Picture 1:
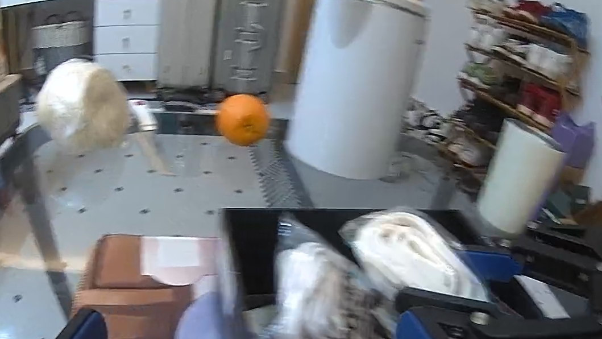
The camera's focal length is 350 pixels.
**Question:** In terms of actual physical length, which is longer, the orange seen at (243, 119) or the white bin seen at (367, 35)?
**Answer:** the white bin

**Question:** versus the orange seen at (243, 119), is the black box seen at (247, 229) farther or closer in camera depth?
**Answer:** closer

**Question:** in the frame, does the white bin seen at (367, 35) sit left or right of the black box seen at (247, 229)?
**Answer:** right

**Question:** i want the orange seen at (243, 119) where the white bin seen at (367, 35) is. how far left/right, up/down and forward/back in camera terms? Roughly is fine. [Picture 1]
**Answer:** right: 130 millimetres; up: 77 millimetres; back: 80 millimetres

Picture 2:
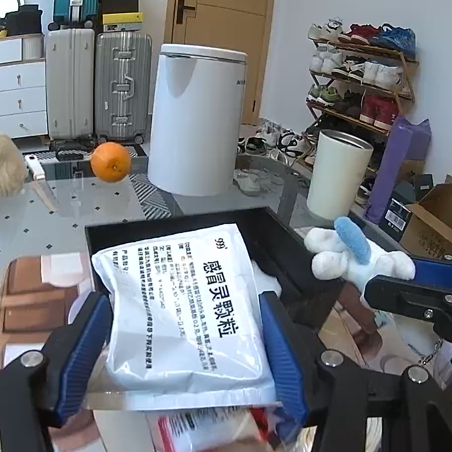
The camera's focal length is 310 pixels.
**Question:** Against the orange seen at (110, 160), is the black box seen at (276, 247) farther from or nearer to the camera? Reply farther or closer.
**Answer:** closer

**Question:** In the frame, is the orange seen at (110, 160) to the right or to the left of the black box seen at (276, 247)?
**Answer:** left

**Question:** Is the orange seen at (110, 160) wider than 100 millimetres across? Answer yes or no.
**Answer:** no

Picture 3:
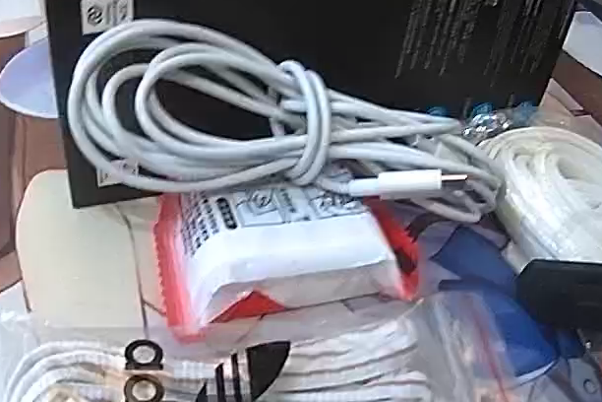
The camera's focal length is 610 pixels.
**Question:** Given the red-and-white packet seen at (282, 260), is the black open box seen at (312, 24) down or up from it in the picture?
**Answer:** up

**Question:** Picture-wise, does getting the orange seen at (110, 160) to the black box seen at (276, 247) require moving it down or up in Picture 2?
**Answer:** down

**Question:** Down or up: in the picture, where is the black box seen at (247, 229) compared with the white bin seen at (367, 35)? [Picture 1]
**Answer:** down

